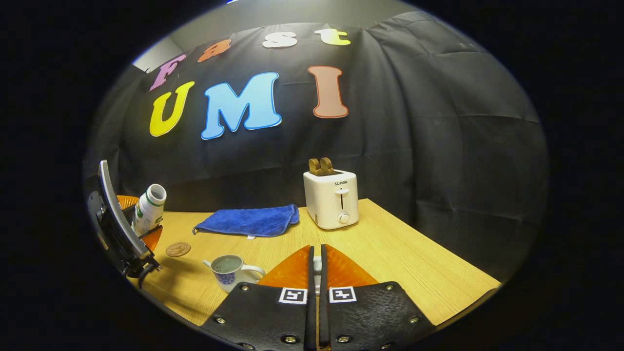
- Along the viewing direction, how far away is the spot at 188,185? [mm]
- 584 mm
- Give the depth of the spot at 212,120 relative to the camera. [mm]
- 549 mm
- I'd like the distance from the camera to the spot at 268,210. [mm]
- 560 mm
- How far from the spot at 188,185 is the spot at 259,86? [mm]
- 626 mm
